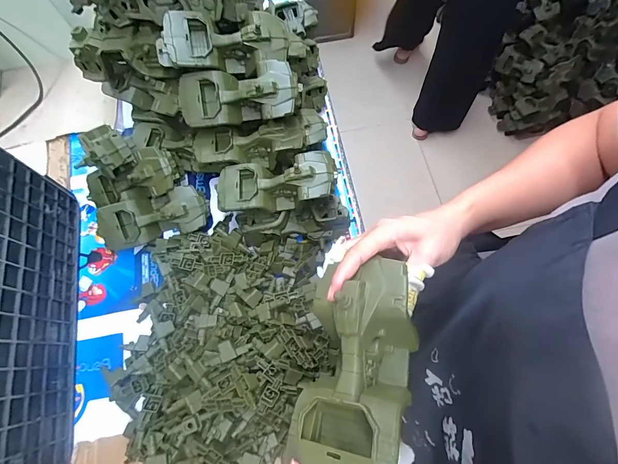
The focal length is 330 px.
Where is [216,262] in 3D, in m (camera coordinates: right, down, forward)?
(-0.143, 0.047, 0.513)

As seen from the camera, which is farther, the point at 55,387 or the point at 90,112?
the point at 90,112

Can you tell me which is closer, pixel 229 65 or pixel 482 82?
pixel 229 65

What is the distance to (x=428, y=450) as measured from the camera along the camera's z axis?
0.333 m

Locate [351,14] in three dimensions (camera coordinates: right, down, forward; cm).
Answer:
(20.1, -102.5, 155.3)

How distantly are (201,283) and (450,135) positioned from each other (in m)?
1.351

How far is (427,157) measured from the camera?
4.893 ft

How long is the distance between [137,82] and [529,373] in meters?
0.658

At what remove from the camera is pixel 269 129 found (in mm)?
508

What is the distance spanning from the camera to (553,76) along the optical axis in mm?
1182

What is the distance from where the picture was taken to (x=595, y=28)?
3.762 feet

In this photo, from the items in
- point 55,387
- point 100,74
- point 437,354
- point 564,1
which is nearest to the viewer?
point 437,354

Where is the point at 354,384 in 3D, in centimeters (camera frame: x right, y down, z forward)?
(3.2, 10.6, 23.0)

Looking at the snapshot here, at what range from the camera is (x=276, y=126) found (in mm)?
509

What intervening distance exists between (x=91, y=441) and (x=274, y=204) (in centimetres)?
44.6

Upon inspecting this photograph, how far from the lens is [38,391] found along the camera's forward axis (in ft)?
1.462

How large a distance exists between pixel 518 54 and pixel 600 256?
149.1cm

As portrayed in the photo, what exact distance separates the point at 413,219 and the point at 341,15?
1.608m

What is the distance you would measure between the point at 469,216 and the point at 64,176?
0.722m

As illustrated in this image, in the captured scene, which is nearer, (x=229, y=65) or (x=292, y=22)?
(x=229, y=65)

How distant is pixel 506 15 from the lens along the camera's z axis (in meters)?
1.337

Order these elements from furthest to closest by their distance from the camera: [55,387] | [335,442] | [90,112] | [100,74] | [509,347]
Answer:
[90,112] > [100,74] > [55,387] > [335,442] > [509,347]

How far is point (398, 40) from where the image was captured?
1489 mm
